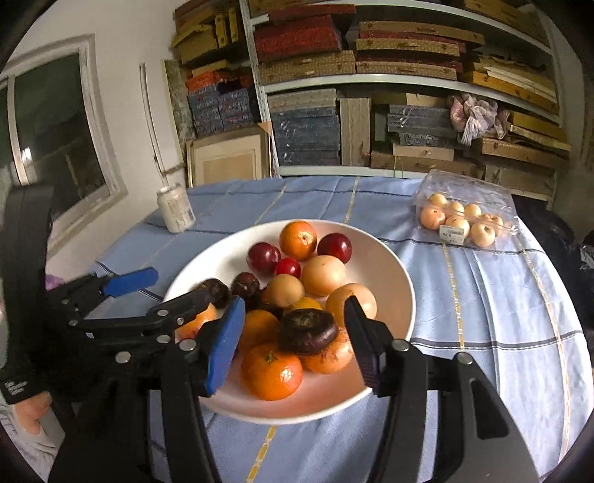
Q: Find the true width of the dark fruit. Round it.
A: 4 cm
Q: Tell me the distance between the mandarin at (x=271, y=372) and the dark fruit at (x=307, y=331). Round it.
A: 4 cm
